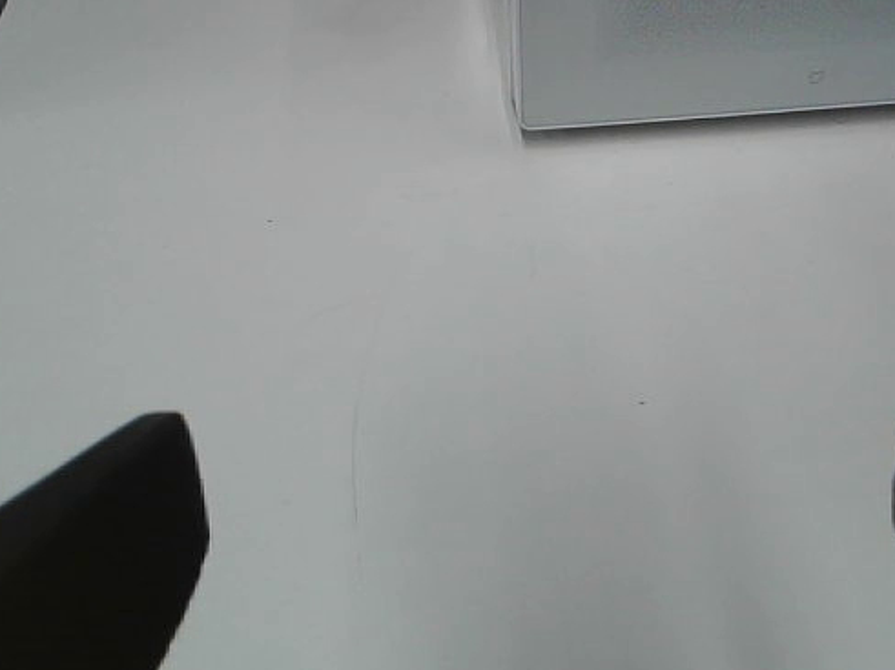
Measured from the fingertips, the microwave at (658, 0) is 16.3 in away.
